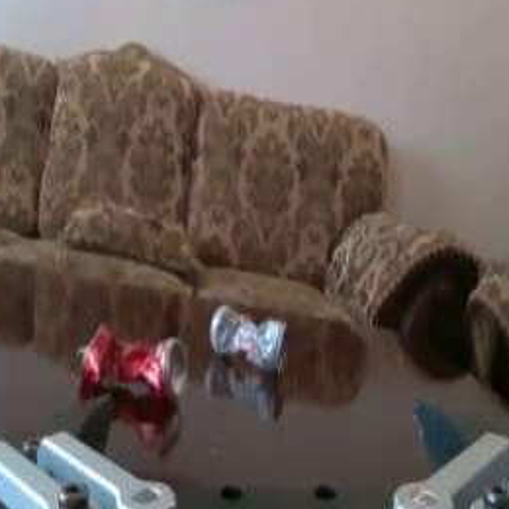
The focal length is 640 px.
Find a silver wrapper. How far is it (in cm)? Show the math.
Pixel: (235, 333)
Edge pixels: (210, 328), (282, 348)
Size in the image = √((282 - 210)² + (348 - 328)²) = 75 px
Actual size ≈ 11.5 cm
Distance = focal length × actual size / size in the image = 640 × 11.5 / 75 = 98.1 cm
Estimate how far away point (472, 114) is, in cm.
284.9
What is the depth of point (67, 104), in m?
2.386
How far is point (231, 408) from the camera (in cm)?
81.4
